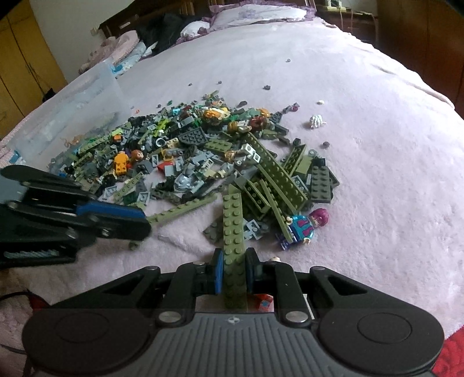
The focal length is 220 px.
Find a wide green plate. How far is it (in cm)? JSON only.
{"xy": [233, 232], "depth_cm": 15.8}
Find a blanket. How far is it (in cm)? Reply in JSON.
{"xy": [377, 151], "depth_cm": 22.2}
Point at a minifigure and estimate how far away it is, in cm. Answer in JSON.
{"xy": [304, 226], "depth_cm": 16.5}
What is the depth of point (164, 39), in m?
1.125
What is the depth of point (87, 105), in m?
0.337
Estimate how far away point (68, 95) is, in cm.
28.9
